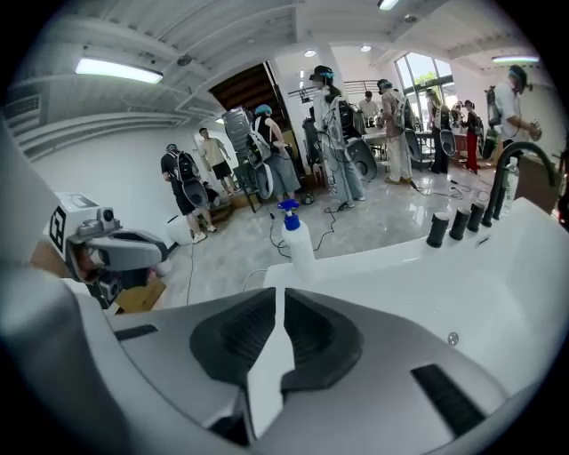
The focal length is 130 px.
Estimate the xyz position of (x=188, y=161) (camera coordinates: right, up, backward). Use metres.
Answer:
(-1.404, 0.951, -1.682)

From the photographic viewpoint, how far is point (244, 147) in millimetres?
2472

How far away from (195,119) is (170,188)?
8.089 ft

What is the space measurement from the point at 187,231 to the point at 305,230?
8.295 feet

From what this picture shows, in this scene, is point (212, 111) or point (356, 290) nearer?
point (356, 290)

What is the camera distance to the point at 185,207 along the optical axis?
1.806 meters

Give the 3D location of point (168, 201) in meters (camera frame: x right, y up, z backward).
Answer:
(-2.311, 0.469, -2.264)

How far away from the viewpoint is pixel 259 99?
251.9 centimetres

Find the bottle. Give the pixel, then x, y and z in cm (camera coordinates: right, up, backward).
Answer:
(300, 245), at (3.9, -4.3, -26.0)

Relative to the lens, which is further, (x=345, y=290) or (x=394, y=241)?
(x=394, y=241)

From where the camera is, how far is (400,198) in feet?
4.703

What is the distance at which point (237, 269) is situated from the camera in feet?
4.319

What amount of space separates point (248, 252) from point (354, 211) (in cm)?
138.0

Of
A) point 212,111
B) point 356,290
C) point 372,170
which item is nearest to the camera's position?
point 356,290

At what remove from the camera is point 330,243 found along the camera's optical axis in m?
1.235

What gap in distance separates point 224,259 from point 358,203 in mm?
1868

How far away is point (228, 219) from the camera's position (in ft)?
8.556

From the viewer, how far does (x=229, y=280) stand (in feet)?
3.977
